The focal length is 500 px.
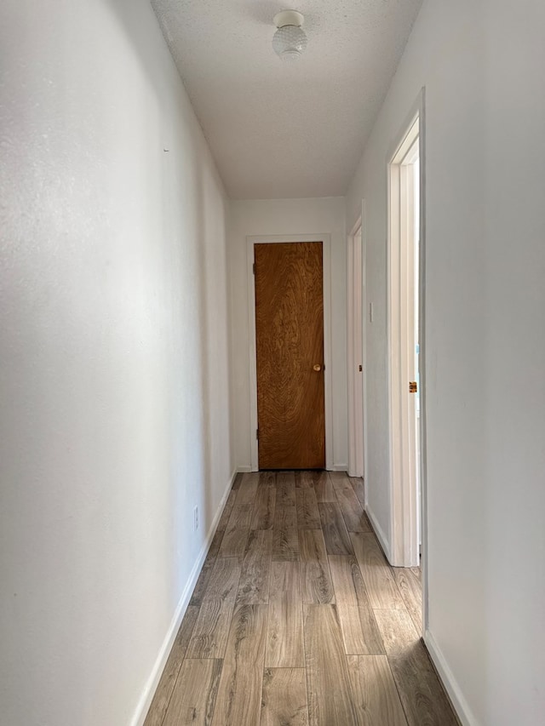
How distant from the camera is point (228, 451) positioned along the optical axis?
3902 millimetres

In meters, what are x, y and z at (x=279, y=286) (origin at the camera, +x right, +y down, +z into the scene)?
(0.06, -0.67, 4.36)

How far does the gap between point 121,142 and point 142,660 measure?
1559mm

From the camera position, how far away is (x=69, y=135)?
1.08m

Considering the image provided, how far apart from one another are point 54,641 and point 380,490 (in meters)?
2.19

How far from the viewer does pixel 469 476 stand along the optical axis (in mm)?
1411

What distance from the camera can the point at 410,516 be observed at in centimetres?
252

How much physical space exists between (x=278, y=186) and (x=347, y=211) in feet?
2.10

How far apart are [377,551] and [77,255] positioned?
2297mm

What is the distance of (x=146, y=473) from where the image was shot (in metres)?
1.64

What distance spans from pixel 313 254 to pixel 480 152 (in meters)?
3.08

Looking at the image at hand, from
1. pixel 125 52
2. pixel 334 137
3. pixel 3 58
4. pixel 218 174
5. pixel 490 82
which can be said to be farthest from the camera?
pixel 218 174

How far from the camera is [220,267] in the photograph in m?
3.69

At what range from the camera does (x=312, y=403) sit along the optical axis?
14.5 ft

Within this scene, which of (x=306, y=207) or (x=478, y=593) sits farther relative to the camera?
(x=306, y=207)

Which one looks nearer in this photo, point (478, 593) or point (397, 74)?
point (478, 593)

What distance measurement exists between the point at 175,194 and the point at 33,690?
1.83 m

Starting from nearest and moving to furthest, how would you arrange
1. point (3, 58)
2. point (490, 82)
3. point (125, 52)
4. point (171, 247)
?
1. point (3, 58)
2. point (490, 82)
3. point (125, 52)
4. point (171, 247)

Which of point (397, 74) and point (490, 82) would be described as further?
point (397, 74)

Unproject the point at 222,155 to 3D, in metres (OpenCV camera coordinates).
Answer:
(-0.32, -1.35, 3.25)

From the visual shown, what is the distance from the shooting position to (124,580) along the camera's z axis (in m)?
1.40

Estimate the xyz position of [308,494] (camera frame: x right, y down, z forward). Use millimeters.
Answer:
(272, 992, 3742)

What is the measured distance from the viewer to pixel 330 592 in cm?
231
